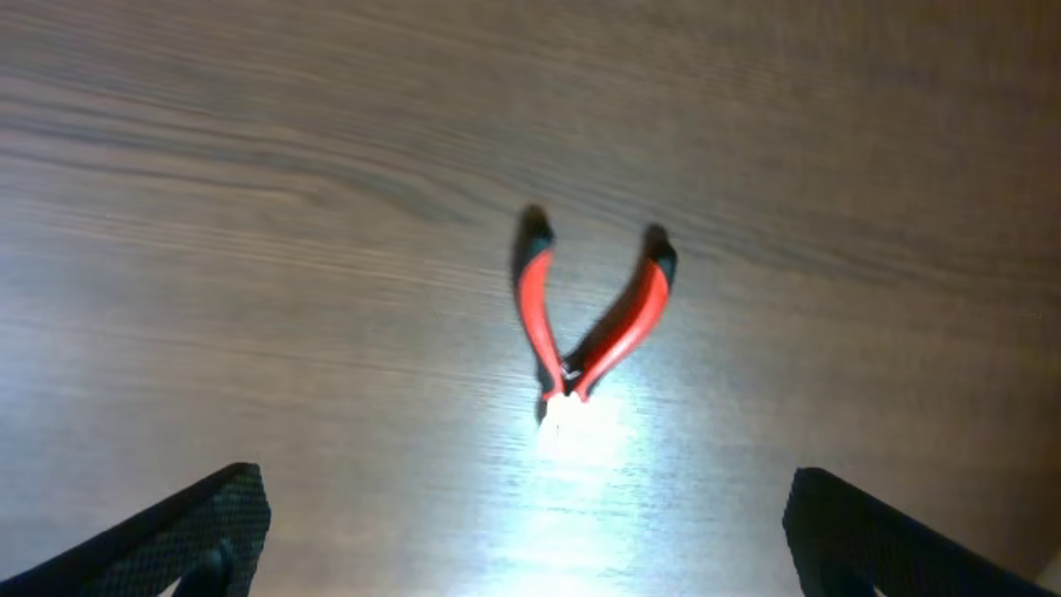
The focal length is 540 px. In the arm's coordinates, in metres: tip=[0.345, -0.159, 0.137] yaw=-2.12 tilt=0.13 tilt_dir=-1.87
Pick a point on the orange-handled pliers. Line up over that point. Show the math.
Orange-handled pliers: at (569, 383)
Going straight down, the gripper lands at: (482, 245)
Gap right in the image ≈ 0.039 m
Gap up in the image ≈ -0.068 m
Image right, in the arm's axes = (cos(yaw), sin(yaw)) = (cos(-2.12), sin(-2.12)) = (-0.522, -0.853)
Image up, in the arm's axes = (-sin(yaw), cos(yaw)) = (0.853, -0.522)
Move = gap right × image right + gap up × image up = 0.039 × (-0.522, -0.853) + (-0.068) × (0.853, -0.522) = (-0.078, 0.002) m
New position = tip + move = (0.345, -0.159) + (-0.078, 0.002) = (0.267, -0.157) m
Distance to move = √((-0.078)² + 0.002²) = 0.078 m
Lined up to begin with (within 0.02 m)? 0.078 ≥ 0.02, so no
